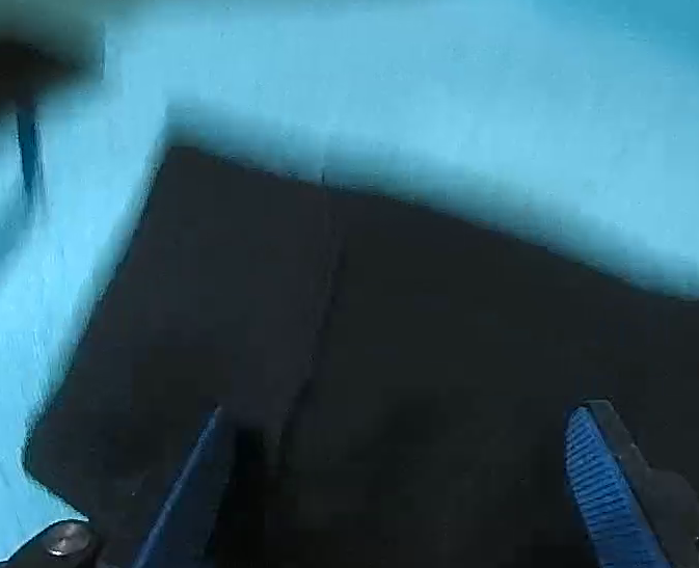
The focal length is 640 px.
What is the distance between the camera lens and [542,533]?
14.3 centimetres

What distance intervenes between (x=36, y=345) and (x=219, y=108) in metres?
0.15

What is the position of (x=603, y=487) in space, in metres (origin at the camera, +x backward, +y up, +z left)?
(-0.096, -0.034, -0.041)

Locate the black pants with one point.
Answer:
[536, 376]

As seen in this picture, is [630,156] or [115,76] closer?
[115,76]

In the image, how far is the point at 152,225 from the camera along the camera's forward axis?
202 mm

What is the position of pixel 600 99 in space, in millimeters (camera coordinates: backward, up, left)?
(-417, 132, -179)

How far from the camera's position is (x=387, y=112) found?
311 mm

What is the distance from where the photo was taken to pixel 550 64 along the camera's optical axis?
44.2cm

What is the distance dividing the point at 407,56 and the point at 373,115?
9.2 centimetres

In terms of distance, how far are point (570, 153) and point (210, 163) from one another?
20.7 centimetres

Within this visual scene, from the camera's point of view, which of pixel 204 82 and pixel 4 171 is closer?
pixel 4 171

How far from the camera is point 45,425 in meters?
0.15

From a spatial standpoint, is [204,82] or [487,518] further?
[204,82]

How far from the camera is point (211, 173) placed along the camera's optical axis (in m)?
0.22

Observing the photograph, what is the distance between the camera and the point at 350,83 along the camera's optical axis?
323 millimetres

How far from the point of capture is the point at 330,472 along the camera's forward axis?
147 millimetres

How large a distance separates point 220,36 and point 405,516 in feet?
0.92

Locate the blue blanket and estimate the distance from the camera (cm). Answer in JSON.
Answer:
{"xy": [640, 2], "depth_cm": 53.1}
